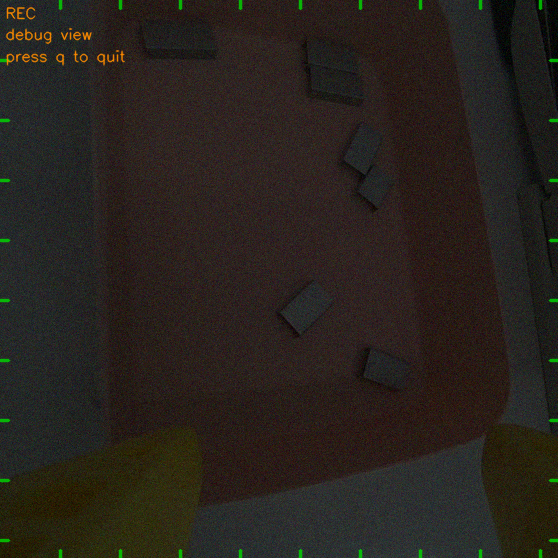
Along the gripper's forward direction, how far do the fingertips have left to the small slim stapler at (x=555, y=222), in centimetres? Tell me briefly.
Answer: 14.3 cm from the fingertips.
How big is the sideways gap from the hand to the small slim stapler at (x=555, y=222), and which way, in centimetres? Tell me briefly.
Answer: It comes to 10.5 cm right.
